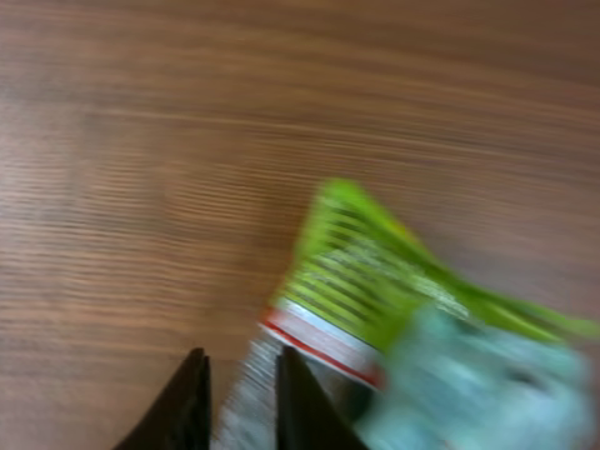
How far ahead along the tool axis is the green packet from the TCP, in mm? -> ~90 millimetres.
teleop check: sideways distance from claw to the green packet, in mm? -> Right: 57 millimetres.
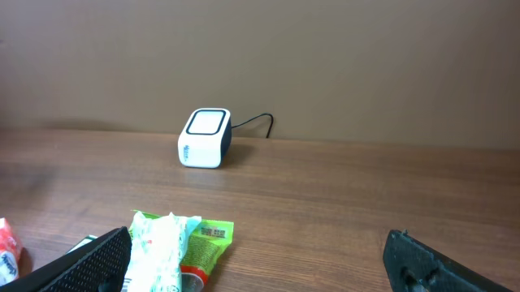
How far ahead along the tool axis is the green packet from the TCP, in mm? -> ~171 millimetres.
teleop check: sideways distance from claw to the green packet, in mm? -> Left: 59 millimetres.
